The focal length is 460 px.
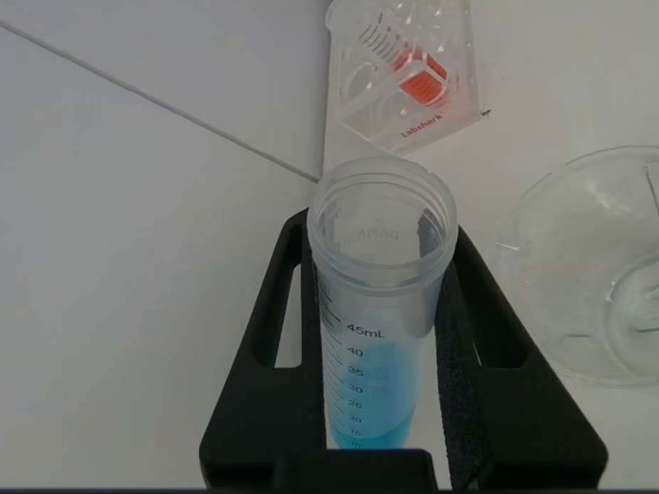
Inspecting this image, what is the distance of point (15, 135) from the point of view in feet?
1.001

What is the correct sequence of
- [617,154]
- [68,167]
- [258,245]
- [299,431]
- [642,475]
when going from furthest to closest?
[258,245]
[68,167]
[617,154]
[642,475]
[299,431]

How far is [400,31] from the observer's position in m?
0.298

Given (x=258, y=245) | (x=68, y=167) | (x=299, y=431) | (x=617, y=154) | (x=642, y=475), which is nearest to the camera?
(x=299, y=431)

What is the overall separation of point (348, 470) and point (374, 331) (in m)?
0.047

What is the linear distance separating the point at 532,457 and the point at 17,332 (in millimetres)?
304

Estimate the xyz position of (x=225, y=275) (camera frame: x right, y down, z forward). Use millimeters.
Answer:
(-84, 23, 378)

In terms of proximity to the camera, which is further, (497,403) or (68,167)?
(68,167)

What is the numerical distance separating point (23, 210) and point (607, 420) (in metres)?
0.365

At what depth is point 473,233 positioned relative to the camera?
31.5 centimetres

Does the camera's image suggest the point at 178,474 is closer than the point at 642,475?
No

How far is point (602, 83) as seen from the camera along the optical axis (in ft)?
0.918

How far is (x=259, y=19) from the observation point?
0.478 meters

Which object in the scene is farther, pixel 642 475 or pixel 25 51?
pixel 25 51

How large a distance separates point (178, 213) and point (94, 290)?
0.288ft

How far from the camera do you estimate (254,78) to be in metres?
0.453

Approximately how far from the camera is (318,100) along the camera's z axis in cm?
50.5

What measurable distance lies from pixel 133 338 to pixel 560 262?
0.909 ft

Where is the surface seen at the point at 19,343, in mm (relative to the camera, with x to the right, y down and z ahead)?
(-185, 58, 275)

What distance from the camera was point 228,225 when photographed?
1.289 ft

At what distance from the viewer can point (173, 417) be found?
1.044ft

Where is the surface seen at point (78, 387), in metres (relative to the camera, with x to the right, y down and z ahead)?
(-0.157, 0.088, 0.288)
